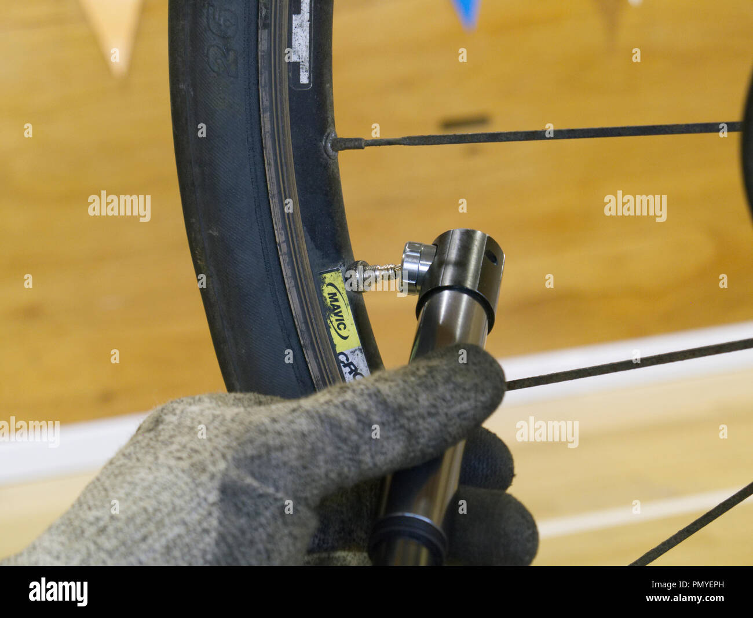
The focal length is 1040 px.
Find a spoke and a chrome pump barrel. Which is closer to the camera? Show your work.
Spoke: at (534, 134), depth ≈ 35.7 cm
Chrome pump barrel: at (441, 324), depth ≈ 32.0 cm
Compare the depths: 32.0 < 35.7
Closer to the camera: chrome pump barrel
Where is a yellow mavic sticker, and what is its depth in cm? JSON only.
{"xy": [338, 312], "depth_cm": 38.3}
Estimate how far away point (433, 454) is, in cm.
29.3
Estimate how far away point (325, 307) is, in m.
0.38
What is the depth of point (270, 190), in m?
0.37
